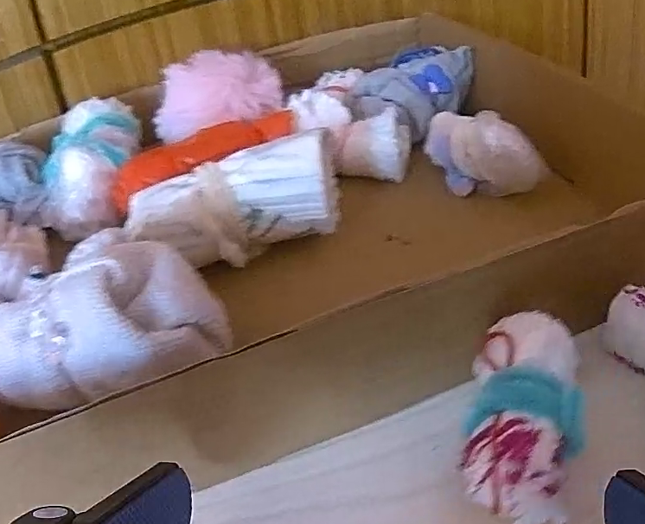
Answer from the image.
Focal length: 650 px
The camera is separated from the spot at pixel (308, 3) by 13 inches.
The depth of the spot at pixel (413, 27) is 14 inches.
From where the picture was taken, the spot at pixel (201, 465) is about 7 inches away.
